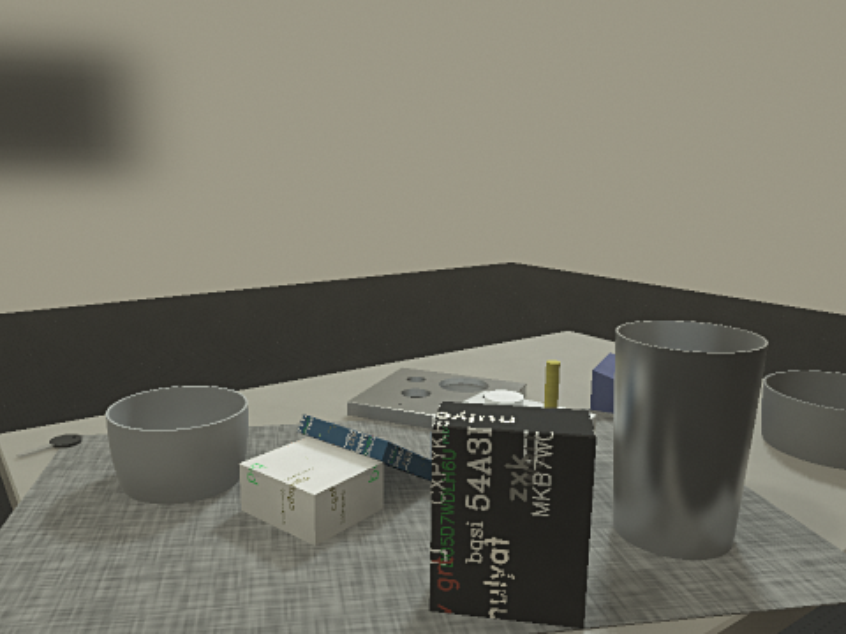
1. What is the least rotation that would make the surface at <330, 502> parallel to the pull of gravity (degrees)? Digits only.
0
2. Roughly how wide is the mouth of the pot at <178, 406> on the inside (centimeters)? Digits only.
10
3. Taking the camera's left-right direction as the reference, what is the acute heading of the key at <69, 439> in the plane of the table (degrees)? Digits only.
71
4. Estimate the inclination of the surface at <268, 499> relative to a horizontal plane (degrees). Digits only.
90
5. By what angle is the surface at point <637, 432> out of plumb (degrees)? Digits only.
3
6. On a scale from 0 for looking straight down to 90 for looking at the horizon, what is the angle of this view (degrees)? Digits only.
78
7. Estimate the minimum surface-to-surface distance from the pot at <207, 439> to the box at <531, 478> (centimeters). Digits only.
17
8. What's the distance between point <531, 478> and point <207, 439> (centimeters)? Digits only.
24
